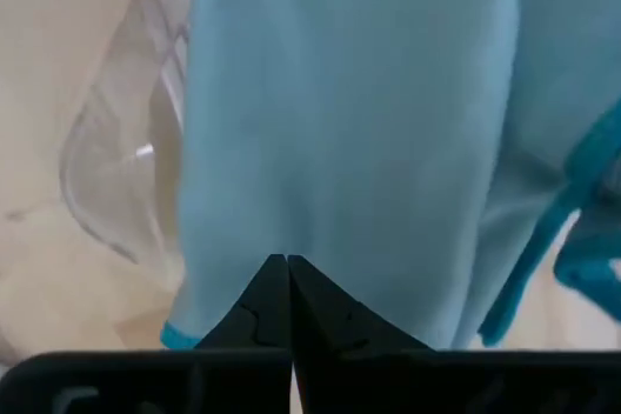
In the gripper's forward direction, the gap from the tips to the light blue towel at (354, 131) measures 3.0 centimeters.
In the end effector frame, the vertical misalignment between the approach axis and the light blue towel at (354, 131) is 3.4 centimeters up.
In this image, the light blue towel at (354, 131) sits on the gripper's right.
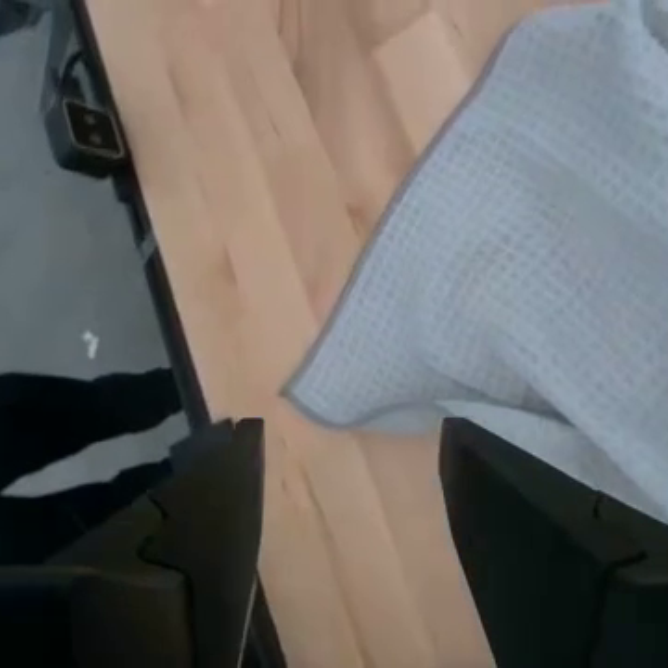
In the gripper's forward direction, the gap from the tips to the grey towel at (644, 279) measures 15.3 centimeters.
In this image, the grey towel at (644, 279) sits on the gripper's right.
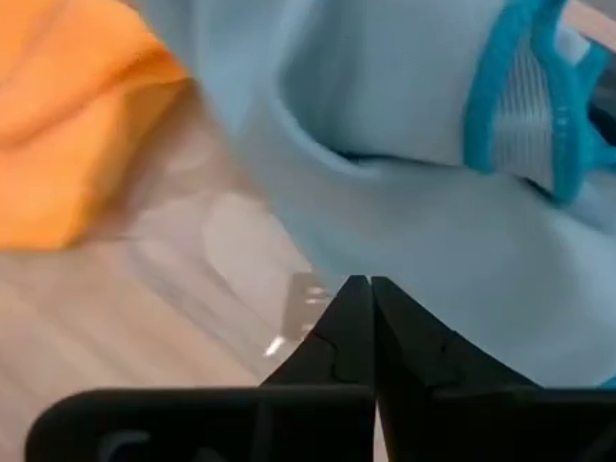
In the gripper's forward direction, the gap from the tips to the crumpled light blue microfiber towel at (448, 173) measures 2.8 centimeters.
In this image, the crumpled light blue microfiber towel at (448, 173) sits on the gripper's right.
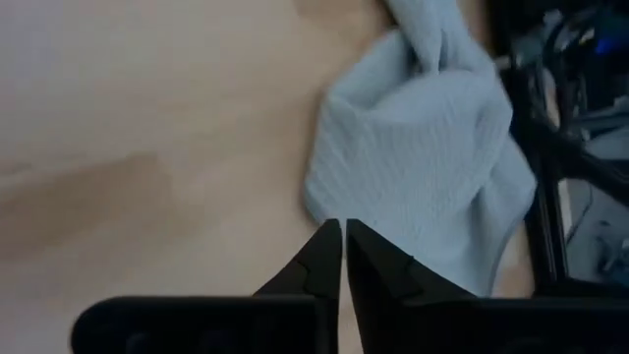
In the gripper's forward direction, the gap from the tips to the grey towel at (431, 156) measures 13.8 centimeters.
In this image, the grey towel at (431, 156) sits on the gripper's right.
